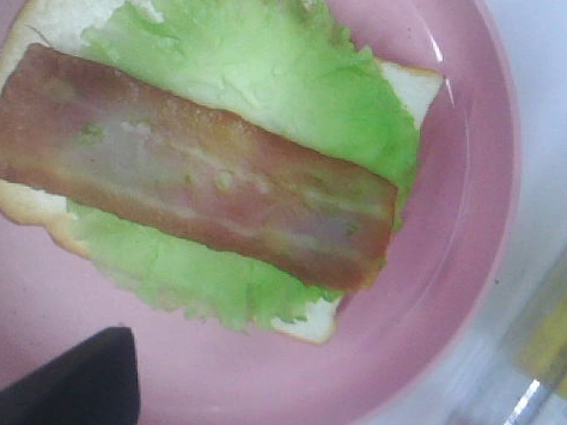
Q: How should I move, left or right, to get my gripper in line with the bacon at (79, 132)?
A: left
Q: Across and up/down, how far is the pink plate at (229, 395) from where the TCP is pointing?
A: left: 2.1 inches, down: 2.9 inches
Q: Up or down, and how much, to bring the fingers in line with the bacon in the wrist camera picture?
A: up: 1.3 inches
Q: From the fingertips, how far forward (along the gripper axis) is the bacon?
A: approx. 3.0 inches
